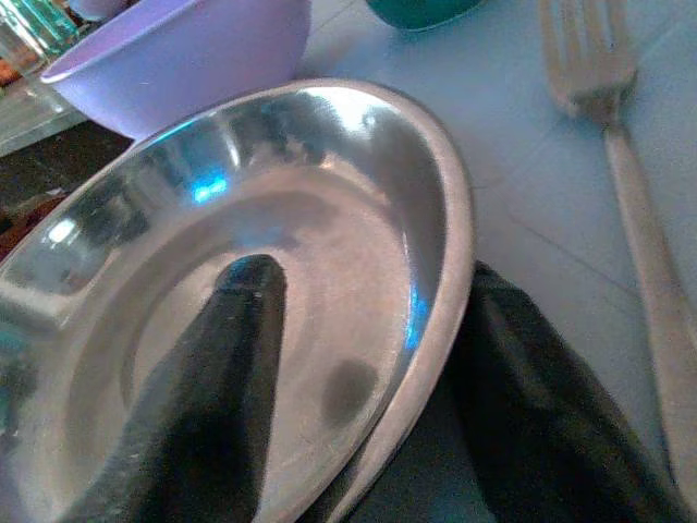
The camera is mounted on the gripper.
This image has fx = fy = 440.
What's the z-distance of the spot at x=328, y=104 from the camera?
I'd say 14.6cm.
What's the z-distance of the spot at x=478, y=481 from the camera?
I'd say 6.9cm.
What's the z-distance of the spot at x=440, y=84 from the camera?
I'd say 16.5cm.
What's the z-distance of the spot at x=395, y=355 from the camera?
I'd say 10.8cm.
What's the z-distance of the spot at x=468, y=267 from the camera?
I'd say 8.3cm.
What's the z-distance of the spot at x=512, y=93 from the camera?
I'd say 14.5cm.
